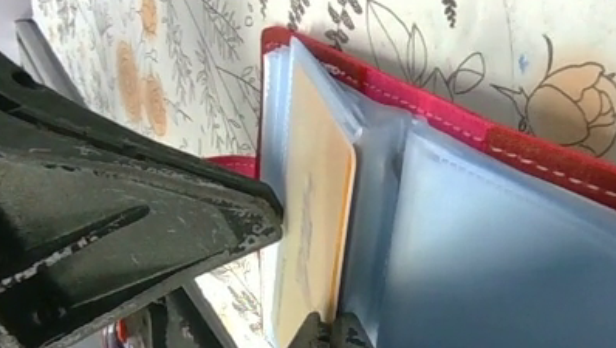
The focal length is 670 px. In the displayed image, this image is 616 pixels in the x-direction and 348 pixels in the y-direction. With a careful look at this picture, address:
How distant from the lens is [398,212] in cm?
13.1

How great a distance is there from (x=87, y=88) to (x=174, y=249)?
0.882ft

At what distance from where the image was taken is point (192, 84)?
10.20 inches

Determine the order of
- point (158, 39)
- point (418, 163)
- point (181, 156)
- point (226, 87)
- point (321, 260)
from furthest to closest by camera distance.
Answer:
point (158, 39) > point (226, 87) > point (181, 156) > point (321, 260) > point (418, 163)

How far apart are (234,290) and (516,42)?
168mm

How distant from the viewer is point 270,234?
0.592 feet

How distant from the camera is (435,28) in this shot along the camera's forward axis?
0.134 metres

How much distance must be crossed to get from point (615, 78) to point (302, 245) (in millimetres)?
85

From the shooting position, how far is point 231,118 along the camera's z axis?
231 millimetres

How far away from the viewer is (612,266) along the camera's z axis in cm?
9.1

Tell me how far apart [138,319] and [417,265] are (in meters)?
0.273

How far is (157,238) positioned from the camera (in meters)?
0.181

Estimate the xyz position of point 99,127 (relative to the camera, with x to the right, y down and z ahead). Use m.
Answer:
(-0.056, -0.012, 0.184)

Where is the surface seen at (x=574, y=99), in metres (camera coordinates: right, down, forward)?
(0.043, -0.012, 0.107)

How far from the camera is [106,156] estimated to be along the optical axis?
0.571 feet

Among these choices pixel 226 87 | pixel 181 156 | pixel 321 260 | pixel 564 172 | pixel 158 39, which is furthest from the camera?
pixel 158 39

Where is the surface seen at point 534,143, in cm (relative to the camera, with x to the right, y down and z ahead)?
(3.7, -0.5, 10.7)

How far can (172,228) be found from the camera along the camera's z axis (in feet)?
0.591

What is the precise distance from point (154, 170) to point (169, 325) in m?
0.190

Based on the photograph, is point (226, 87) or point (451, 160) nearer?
point (451, 160)

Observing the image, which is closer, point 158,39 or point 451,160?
point 451,160

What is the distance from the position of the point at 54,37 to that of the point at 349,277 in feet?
1.353

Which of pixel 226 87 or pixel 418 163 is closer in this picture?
pixel 418 163
